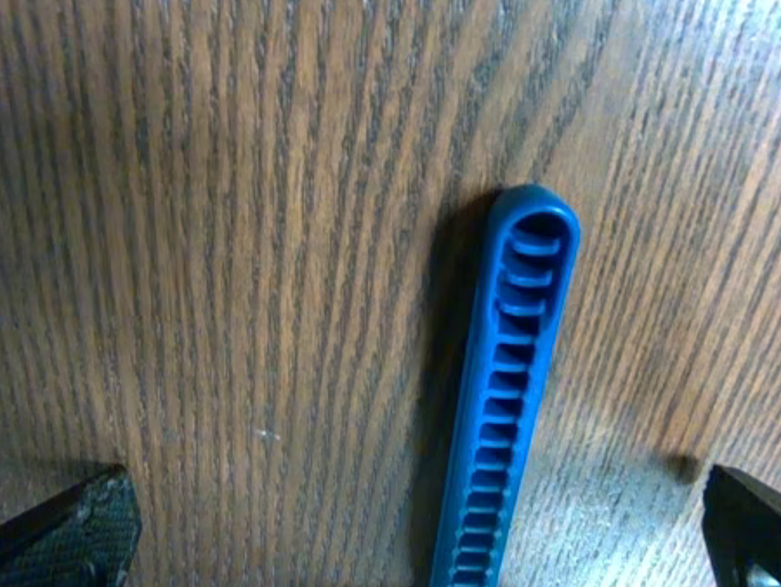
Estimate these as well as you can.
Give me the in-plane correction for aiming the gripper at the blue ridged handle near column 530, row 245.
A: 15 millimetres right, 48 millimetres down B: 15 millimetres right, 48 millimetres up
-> B: 15 millimetres right, 48 millimetres up
